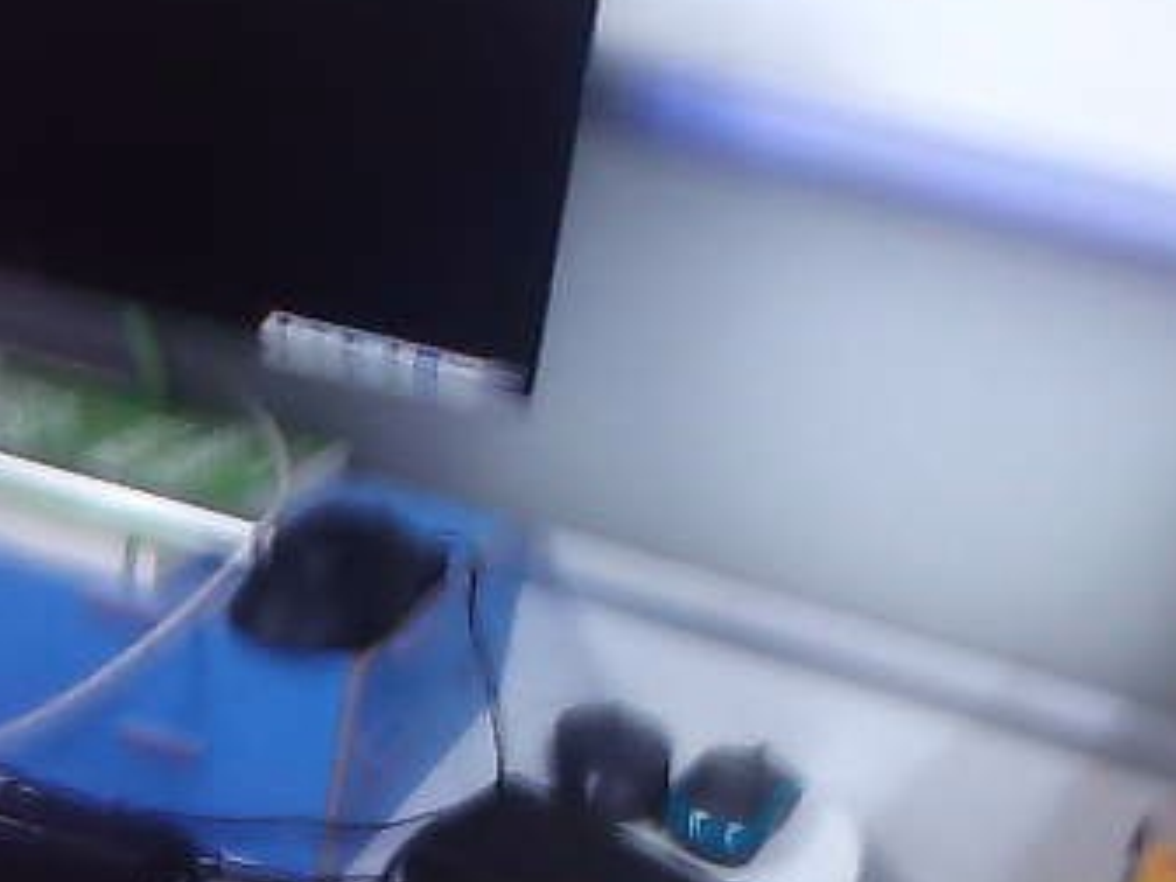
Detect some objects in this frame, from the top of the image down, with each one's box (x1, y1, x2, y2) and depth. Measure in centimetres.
1. black computer mouse: [231, 504, 448, 651]; 71.7 cm
2. black computer mouse: [550, 704, 672, 822]; 82.9 cm

